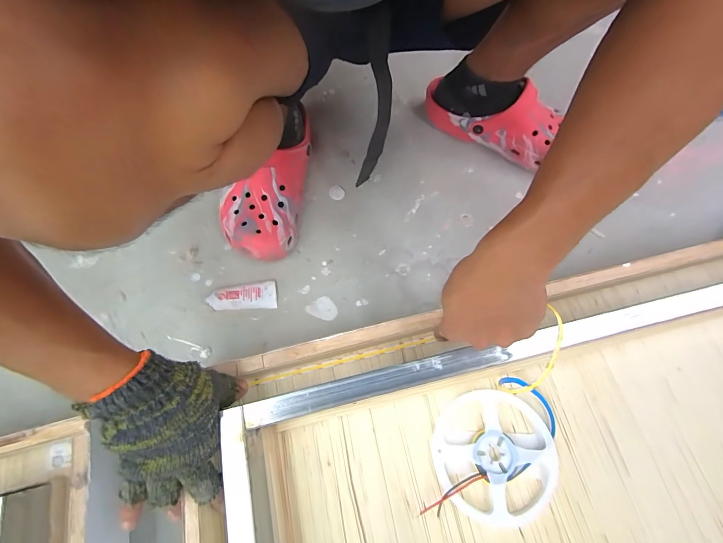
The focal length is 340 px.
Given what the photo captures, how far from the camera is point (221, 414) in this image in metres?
0.325

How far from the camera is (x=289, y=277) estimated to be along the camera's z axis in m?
0.466

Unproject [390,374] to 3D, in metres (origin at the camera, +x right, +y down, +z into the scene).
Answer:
(0.029, 0.101, 0.330)

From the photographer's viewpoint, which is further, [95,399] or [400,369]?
[400,369]

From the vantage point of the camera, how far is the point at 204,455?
306mm

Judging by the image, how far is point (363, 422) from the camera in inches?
14.86

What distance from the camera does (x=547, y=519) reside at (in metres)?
0.339

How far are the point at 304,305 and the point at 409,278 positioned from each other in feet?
0.478

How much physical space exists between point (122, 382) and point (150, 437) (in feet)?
0.178

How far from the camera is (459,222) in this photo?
1.608ft

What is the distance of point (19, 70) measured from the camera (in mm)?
112

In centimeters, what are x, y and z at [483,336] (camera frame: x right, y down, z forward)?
(10.5, 5.6, 28.9)

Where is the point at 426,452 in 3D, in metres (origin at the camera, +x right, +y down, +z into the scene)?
(0.070, 0.194, 0.364)

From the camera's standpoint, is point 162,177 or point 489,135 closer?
point 162,177

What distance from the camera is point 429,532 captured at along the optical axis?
34.2cm

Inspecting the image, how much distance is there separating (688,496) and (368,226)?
1.518 ft

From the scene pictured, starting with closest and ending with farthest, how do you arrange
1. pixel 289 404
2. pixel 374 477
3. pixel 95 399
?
pixel 95 399 < pixel 289 404 < pixel 374 477

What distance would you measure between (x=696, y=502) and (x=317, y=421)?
1.307ft

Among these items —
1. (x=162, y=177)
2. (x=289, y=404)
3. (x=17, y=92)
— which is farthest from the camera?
(x=289, y=404)

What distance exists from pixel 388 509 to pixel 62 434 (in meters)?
0.334

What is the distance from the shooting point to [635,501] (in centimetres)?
34.3

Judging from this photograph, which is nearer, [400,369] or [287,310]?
[400,369]

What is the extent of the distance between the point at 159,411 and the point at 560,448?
397mm
